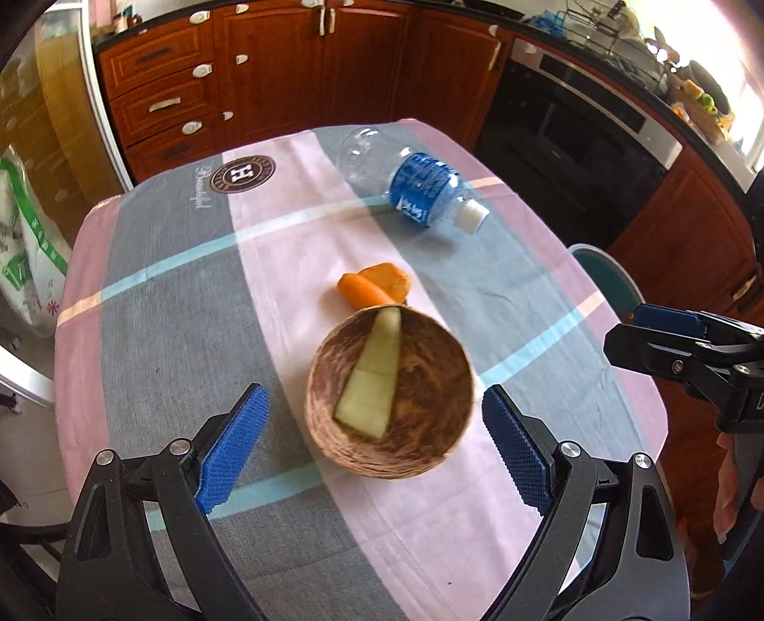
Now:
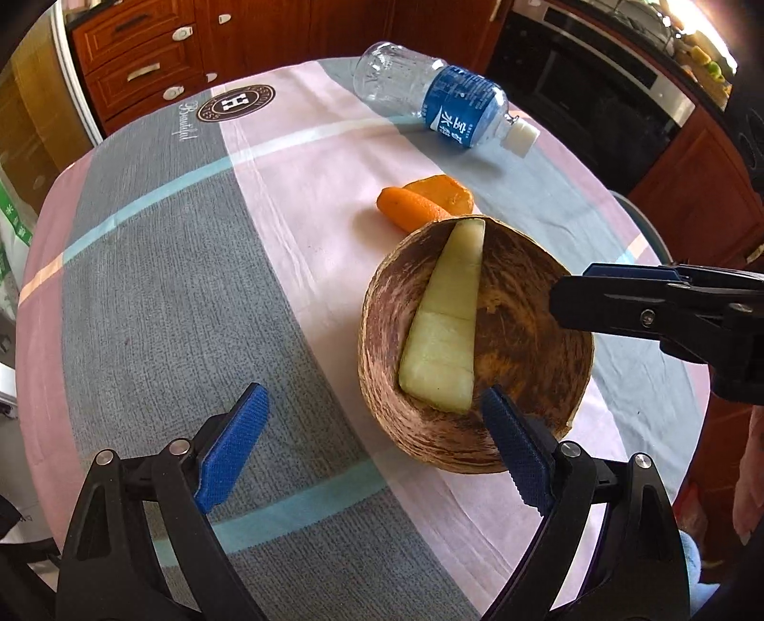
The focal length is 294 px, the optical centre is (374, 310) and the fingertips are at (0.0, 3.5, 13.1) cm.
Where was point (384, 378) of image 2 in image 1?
[325, 411]
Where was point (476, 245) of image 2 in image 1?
[394, 325]
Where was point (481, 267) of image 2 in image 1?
[401, 339]
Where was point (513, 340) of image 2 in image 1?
[424, 392]
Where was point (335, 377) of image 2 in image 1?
[295, 408]
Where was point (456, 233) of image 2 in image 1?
[379, 318]
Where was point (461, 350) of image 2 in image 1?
[381, 397]
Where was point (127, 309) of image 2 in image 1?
[158, 346]
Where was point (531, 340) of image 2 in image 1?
[437, 392]
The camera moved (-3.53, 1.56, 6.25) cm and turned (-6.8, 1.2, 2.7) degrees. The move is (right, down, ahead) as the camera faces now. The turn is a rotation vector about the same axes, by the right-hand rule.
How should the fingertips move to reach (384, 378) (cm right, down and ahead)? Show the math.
Match in image 1: (325, 411)
Lens distortion: small
Without the rotation = (325, 411) rotated by (6.8, -1.2, -2.7) degrees = (324, 376)
Disparity in x = 324 - 384 = -60 px
Pixels from centre = 324 - 374 = -50 px
Depth = (focal length * move right - pixels from centre * move ahead) / disparity = (294 * (-3.53) - (-50) * 6.25) / (-60) = (-1037.82 - (-312.5)) / (-60) = -725.32 / (-60) = 12.1 cm
Right of the camera = (x - centre x) * depth / focal length = (384 - 374) * 12.1 / 294 = 0.4 cm
Down from the camera = (y - centre y) * depth / focal length = (378 - 310) * 12.1 / 294 = 2.8 cm
From the fingertips = (right, down, depth) - fingertips = (0.4, 2.8, 12.1) - (0.0, 3.5, 13.1) = (0.4, -0.7, -1.0) cm
Between the fingers? yes
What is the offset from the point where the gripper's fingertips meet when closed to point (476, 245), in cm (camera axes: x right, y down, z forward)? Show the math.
Match in image 1: (394, 325)
Lens distortion: small
Without the rotation = (394, 325) rotated by (6.8, -1.2, -2.7) degrees = (388, 289)
Disparity in x = 388 - 476 = -88 px
Pixels from centre = 388 - 374 = 14 px
Depth = (focal length * move right - pixels from centre * move ahead) / disparity = (294 * (-3.53) - 14 * 6.25) / (-88) = (-1037.82 - 87.5) / (-88) = -1125.32 / (-88) = 12.8 cm
Right of the camera ~ 4.7 cm
Down from the camera ~ -3.0 cm
From the fingertips = (right, down, depth) - fingertips = (4.7, -3.0, 12.8) - (0.0, 3.5, 13.1) = (4.7, -6.5, -0.3) cm
Between the fingers? no
